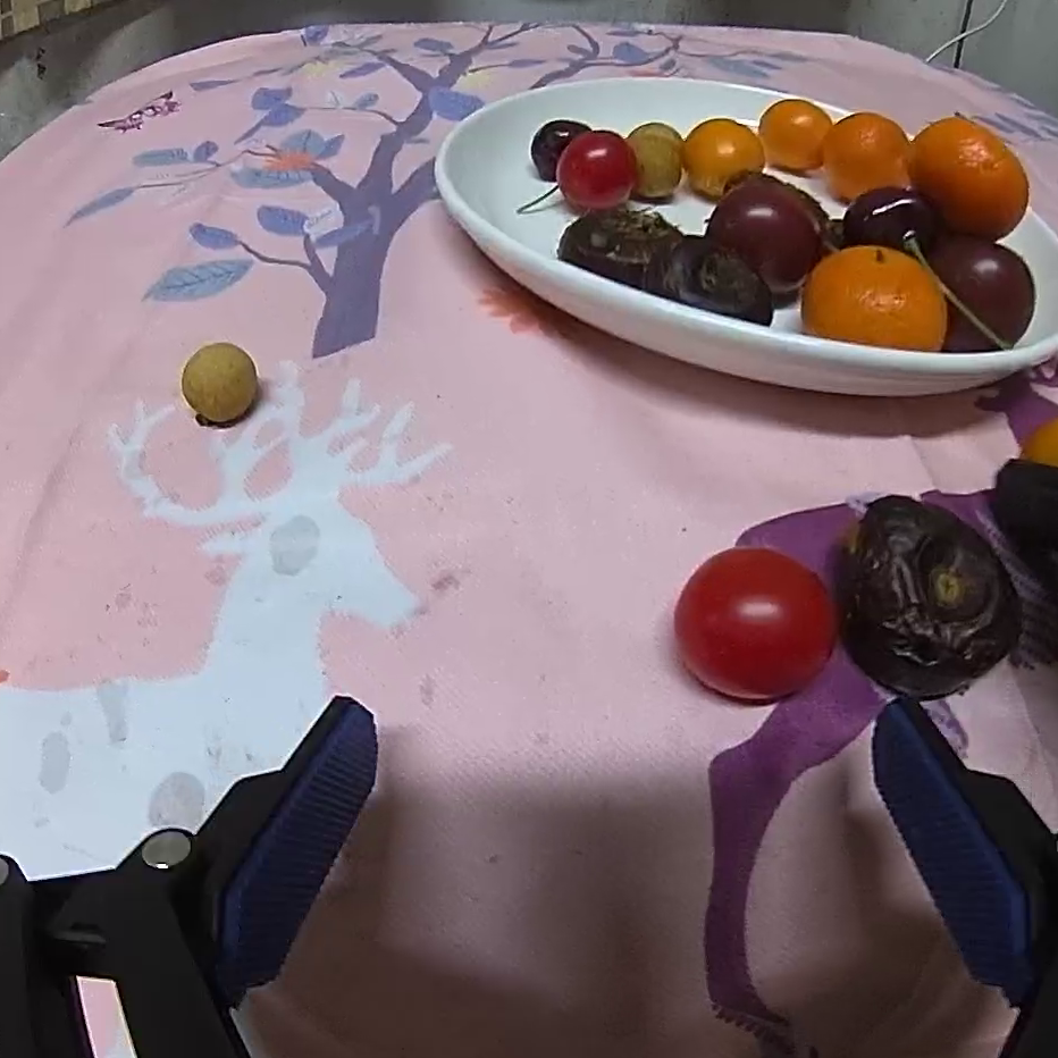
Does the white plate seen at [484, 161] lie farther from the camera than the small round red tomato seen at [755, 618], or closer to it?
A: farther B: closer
A: farther
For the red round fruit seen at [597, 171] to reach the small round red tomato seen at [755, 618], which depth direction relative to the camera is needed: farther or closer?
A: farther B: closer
B: closer
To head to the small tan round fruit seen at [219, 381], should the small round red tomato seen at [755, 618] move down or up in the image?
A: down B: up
B: up
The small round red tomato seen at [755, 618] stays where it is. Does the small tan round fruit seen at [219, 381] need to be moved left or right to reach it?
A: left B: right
B: right
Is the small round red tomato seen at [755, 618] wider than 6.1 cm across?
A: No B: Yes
A: No
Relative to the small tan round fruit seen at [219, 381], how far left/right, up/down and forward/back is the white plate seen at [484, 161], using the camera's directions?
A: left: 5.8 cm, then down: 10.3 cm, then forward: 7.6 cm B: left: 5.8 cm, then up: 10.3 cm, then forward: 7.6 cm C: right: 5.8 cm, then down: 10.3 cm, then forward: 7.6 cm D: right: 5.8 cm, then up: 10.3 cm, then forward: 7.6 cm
D: right: 5.8 cm, then up: 10.3 cm, then forward: 7.6 cm
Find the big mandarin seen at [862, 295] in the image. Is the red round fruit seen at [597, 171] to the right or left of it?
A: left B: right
A: left
